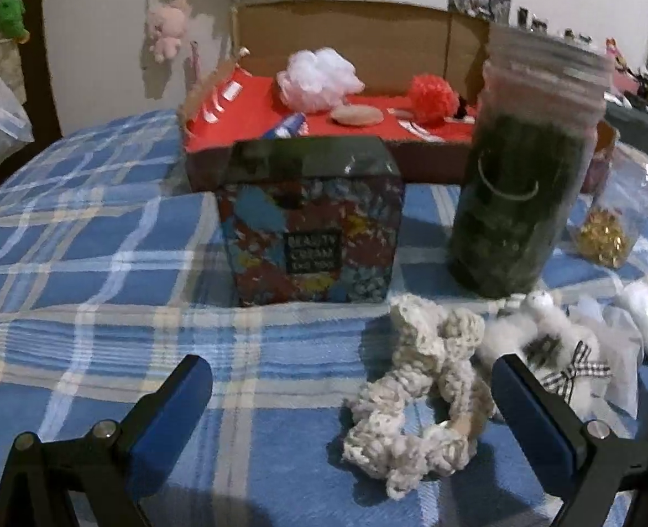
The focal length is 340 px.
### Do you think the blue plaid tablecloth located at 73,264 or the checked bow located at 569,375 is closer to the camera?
checked bow

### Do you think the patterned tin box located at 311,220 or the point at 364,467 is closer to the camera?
point at 364,467

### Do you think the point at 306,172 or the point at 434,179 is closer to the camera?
point at 306,172

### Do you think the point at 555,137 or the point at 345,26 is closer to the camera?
point at 555,137

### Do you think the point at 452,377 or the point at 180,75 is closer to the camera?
point at 452,377

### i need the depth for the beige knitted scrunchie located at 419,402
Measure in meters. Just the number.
0.116

